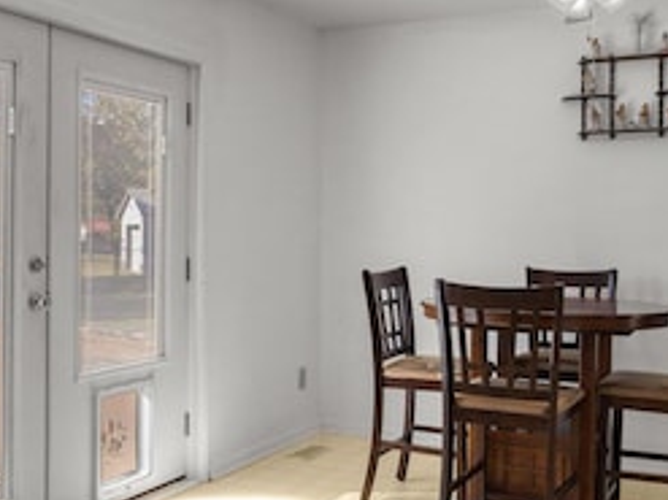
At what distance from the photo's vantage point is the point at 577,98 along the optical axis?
4.67m

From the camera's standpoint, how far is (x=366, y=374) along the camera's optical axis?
17.2ft

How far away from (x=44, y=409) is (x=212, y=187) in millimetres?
1383

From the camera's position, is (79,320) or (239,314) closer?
(79,320)

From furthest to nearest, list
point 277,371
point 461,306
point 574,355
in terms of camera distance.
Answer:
point 277,371, point 574,355, point 461,306

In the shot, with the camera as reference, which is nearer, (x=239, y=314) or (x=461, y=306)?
(x=461, y=306)

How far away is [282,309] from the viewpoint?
501 cm

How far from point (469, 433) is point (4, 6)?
2.45 metres

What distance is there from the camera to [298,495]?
4121 millimetres

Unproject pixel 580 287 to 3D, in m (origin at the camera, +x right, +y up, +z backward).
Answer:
(1.20, -0.18, -4.34)

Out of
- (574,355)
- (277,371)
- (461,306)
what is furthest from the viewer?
(277,371)

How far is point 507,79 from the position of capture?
485 centimetres

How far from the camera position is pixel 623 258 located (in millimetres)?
4579

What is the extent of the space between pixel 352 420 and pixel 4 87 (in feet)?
9.40

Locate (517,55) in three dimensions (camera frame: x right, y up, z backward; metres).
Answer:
(1.00, 1.06, -4.82)

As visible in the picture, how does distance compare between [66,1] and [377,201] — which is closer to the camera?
[66,1]

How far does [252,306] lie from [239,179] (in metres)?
0.67

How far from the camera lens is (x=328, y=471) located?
178 inches

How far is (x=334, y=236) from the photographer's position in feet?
17.6

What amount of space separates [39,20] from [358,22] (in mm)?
2204

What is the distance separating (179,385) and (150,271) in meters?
0.58

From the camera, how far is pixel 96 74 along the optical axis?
146 inches

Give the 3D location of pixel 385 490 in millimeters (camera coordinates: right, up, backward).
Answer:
(239, -1103, -4160)
